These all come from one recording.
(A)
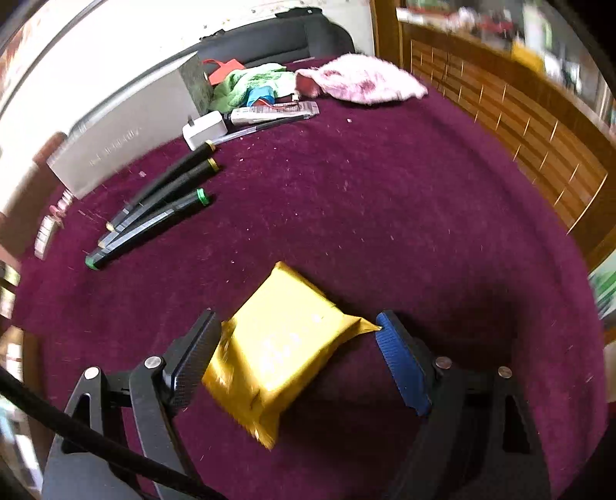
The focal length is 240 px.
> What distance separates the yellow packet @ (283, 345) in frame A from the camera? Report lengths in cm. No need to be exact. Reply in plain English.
The yellow packet @ (283, 345) in frame A sits about 10 cm away.
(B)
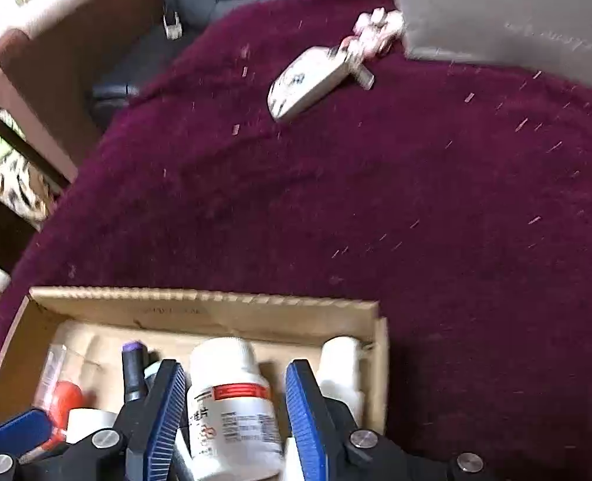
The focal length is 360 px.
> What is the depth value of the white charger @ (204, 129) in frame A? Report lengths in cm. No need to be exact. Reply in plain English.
The camera is 22 cm from the white charger @ (204, 129) in frame A.
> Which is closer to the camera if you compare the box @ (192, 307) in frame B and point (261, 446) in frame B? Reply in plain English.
That's point (261, 446) in frame B.
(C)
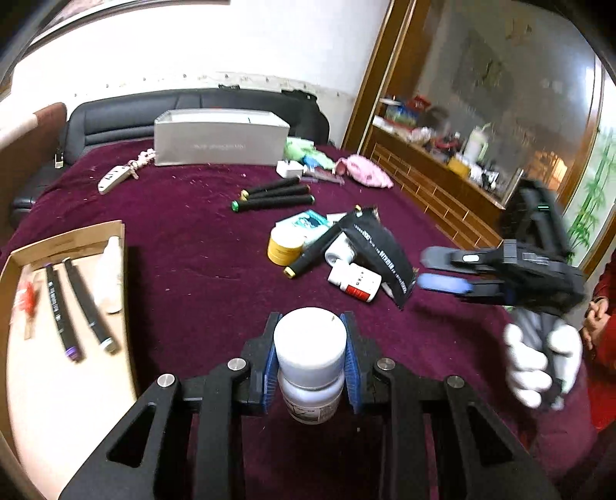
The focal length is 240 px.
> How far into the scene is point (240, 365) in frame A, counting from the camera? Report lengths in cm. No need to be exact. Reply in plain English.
Approximately 10 cm.
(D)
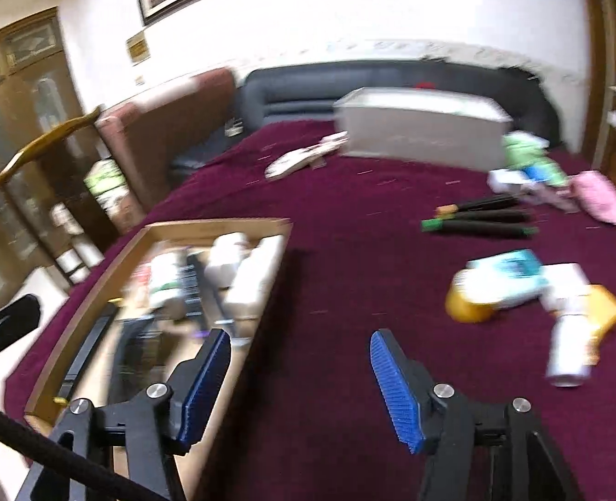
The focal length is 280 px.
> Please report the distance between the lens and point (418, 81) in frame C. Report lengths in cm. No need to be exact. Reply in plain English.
Point (418, 81) in frame C sits about 105 cm away.
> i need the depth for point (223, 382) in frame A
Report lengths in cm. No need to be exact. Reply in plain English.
Roughly 10 cm.
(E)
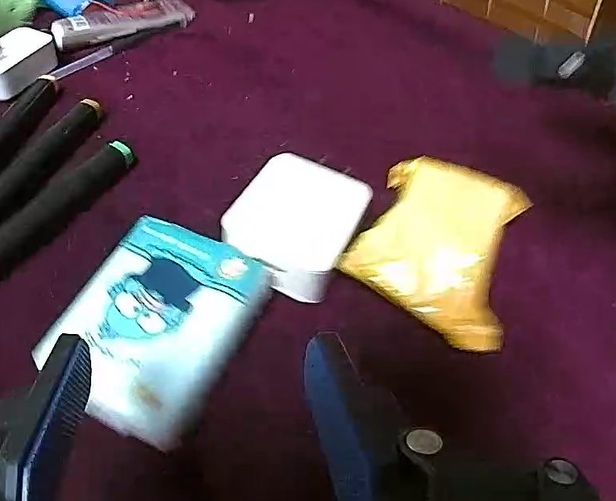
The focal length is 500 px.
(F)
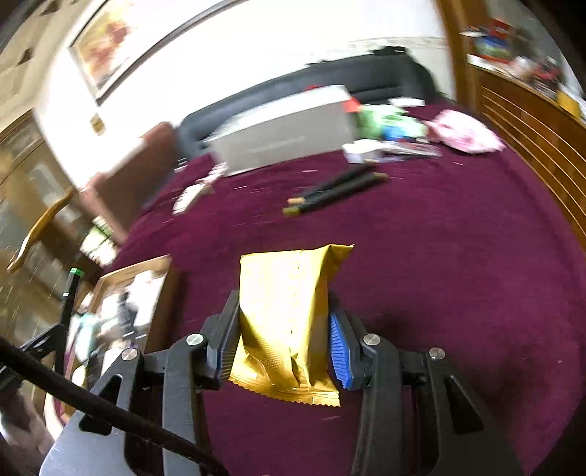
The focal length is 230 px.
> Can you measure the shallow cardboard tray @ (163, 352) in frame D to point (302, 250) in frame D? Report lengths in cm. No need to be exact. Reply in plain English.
I'd say 18 cm.
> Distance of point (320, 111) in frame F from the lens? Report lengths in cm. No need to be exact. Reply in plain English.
Close to 33 cm.
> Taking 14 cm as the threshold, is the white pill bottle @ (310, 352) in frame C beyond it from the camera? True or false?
False
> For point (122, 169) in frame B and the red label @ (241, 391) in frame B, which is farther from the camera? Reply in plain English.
Farther: point (122, 169) in frame B
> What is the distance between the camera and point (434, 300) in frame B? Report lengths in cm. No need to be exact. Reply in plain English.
The camera is 16 cm from point (434, 300) in frame B.
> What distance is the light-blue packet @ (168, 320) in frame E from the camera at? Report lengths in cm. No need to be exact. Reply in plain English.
Close to 16 cm.
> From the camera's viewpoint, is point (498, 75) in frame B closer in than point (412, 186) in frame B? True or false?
False
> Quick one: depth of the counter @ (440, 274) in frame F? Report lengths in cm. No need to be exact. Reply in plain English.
I'd say 17 cm.
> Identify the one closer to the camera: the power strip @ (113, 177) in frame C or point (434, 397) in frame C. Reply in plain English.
The closer one is point (434, 397) in frame C.
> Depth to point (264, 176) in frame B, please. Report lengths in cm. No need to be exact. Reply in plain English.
Somewhere near 23 cm.
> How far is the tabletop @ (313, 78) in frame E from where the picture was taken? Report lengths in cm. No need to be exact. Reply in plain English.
28 cm, roughly.
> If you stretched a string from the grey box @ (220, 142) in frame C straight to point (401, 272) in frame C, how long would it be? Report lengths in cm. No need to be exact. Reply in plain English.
Best guess: 40 cm.
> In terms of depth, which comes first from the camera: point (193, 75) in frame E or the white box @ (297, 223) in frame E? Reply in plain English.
The white box @ (297, 223) in frame E is closer to the camera.
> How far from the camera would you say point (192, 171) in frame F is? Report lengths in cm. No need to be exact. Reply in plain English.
Close to 59 cm.
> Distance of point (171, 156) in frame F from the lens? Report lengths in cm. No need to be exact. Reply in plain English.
The camera is 147 cm from point (171, 156) in frame F.
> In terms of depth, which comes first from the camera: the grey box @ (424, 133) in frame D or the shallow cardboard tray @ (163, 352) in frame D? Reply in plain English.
The shallow cardboard tray is closest.
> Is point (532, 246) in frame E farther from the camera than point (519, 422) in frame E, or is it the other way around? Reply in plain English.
I think point (532, 246) in frame E.
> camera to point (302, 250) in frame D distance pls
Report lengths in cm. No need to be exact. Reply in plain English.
It's roughly 32 cm from the lens.
